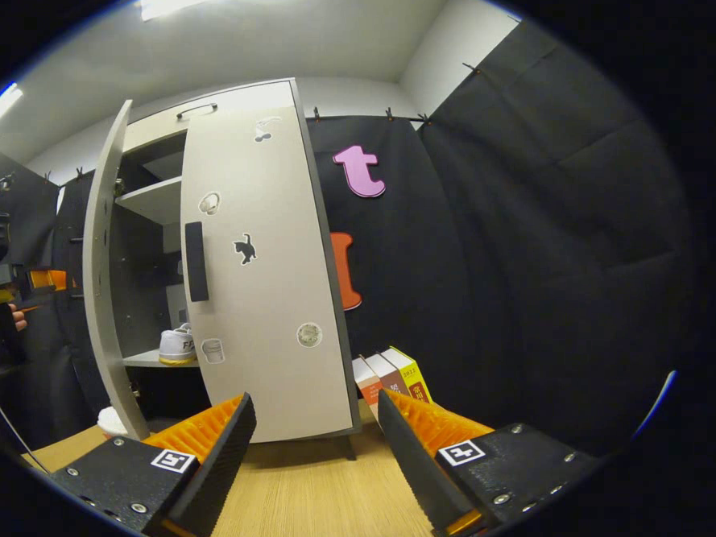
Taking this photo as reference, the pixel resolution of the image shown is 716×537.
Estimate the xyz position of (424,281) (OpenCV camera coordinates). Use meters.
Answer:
(0.255, 0.054, 0.964)

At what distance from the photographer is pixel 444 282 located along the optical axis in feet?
3.21

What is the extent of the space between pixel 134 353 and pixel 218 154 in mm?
576

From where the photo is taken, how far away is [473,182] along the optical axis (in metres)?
0.94

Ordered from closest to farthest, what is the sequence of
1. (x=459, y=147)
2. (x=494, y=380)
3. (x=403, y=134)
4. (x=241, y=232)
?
(x=241, y=232) → (x=494, y=380) → (x=459, y=147) → (x=403, y=134)

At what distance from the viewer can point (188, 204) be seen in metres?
0.41

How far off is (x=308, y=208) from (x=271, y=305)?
21.6cm

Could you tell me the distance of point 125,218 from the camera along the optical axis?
0.45m

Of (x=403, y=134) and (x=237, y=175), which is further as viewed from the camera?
(x=403, y=134)

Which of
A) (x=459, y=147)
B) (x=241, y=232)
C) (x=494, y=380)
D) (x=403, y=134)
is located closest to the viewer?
(x=241, y=232)

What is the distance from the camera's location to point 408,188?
1.04 m

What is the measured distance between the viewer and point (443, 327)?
37.31 inches

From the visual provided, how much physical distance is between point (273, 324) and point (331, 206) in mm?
654

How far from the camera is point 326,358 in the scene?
1.433ft

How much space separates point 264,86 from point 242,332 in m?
0.73

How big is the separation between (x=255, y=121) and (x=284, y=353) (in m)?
0.58

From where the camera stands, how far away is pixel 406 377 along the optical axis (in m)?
0.45

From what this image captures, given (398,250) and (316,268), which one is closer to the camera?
(316,268)

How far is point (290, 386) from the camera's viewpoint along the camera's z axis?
41.1 centimetres

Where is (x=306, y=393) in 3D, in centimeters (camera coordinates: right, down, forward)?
(-8.6, 26.2, 41.7)

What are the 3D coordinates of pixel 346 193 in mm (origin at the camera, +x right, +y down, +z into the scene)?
(-36, -334, 977)

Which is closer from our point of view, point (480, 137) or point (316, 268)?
point (316, 268)

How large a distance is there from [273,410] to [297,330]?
0.19 meters
